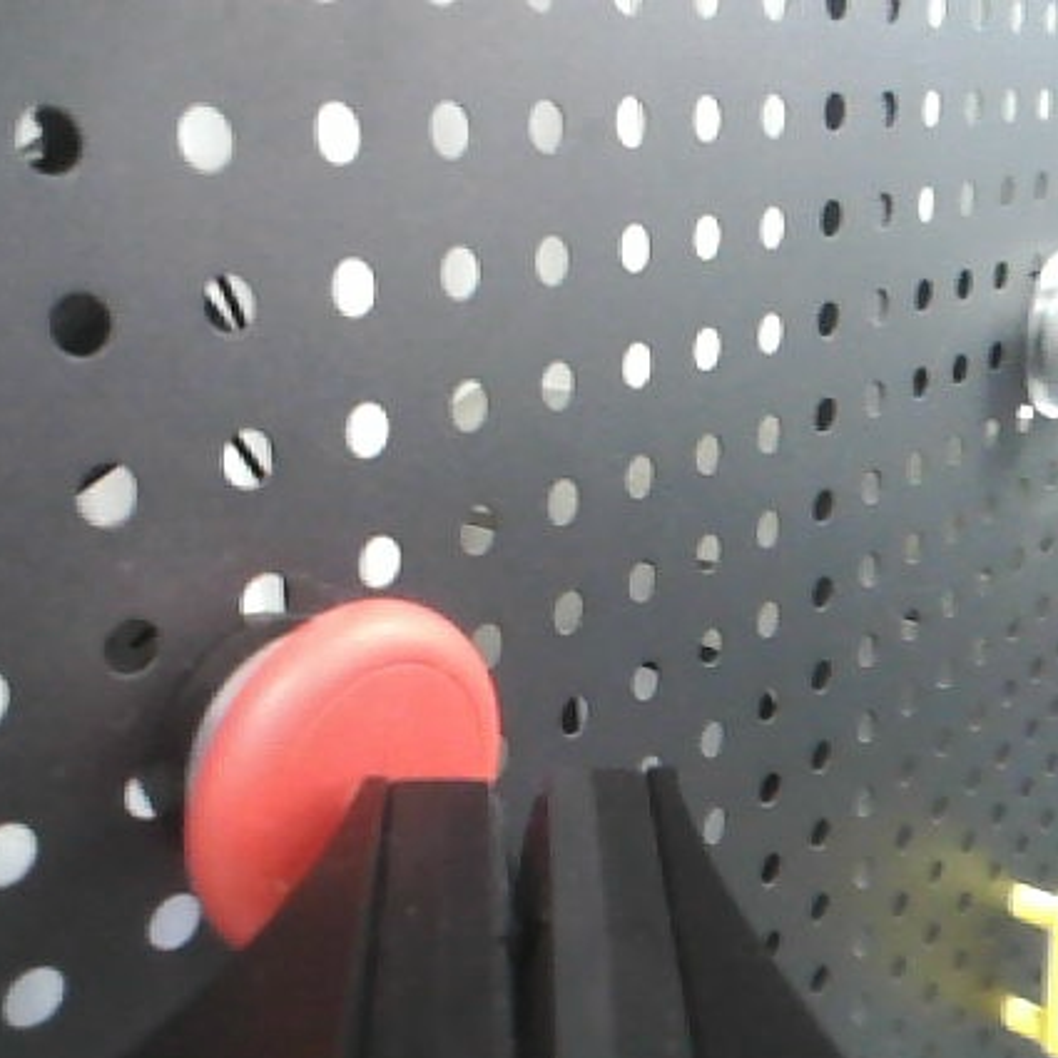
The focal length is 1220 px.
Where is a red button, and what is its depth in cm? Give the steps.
Location: (337, 748)
Edge pixels: (185, 842), (475, 649)
Size in pixels = √((475 - 185)² + (842 - 649)²) = 348 px
Physical size ≈ 3.5 cm
Distance = focal length × physical size / size in pixels = 1220 × 3.5 / 348 = 12.3 cm
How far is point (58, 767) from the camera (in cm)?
12.7
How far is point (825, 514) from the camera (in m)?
0.218
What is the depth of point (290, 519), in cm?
14.0
